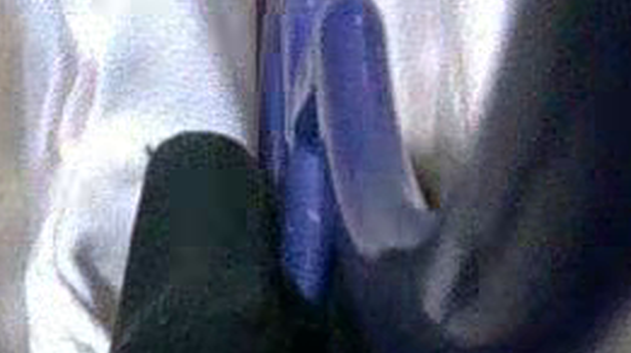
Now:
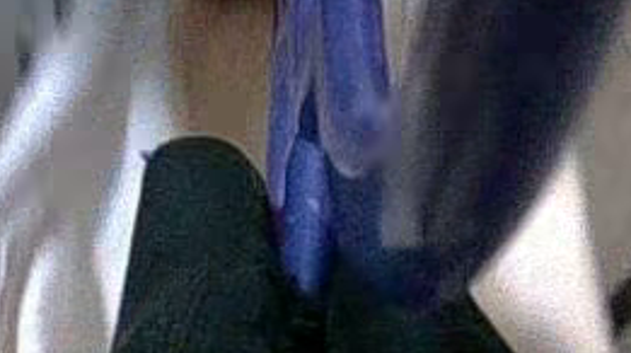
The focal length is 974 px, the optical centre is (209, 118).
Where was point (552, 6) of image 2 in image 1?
on the gripper
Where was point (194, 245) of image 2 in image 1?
on the gripper
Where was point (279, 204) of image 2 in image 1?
on the gripper
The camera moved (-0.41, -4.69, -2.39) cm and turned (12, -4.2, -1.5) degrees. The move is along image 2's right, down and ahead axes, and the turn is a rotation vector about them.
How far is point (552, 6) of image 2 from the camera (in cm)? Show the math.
Match in image 1: it moves with the camera, so can't triangulate
Depth by eye ≈ 7.0 cm
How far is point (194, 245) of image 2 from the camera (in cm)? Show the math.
Match in image 1: it moves with the camera, so can't triangulate
Depth by eye ≈ 7.5 cm
